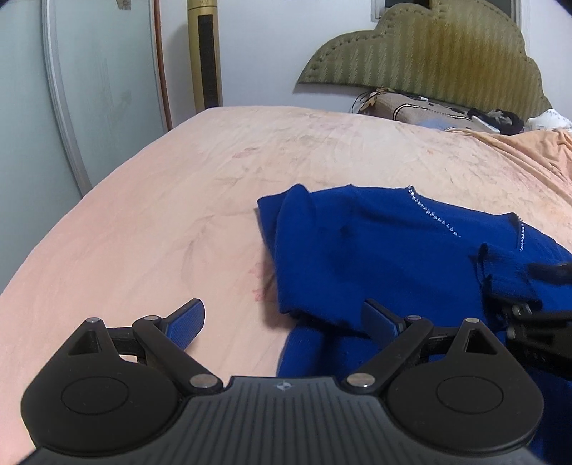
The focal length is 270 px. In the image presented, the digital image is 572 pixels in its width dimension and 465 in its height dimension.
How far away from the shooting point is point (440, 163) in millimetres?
442

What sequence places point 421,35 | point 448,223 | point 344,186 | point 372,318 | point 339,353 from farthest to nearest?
point 421,35 → point 344,186 → point 448,223 → point 339,353 → point 372,318

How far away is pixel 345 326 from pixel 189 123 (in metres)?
0.604

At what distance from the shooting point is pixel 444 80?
1.137 meters

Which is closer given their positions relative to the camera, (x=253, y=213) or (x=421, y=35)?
(x=253, y=213)

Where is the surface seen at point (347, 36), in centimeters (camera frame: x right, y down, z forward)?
(31.6, -103.1, 103.9)

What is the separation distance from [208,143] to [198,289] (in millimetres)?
346

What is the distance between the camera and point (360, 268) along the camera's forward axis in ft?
0.771

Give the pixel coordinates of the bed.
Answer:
[179, 215]

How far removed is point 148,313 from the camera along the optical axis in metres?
0.197

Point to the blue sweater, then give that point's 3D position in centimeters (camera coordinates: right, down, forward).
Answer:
[375, 250], at (9.0, 1.1, 25.4)

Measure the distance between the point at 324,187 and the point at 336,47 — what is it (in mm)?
1184

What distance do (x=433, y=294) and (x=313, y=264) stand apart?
4.60 inches

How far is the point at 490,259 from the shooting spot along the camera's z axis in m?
0.233

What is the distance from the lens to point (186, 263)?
24.3 cm

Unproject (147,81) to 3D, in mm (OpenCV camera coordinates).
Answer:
(-681, -785, 1027)

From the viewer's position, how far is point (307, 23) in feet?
3.331

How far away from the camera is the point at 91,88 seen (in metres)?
0.633

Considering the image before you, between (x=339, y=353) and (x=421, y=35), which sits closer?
(x=339, y=353)
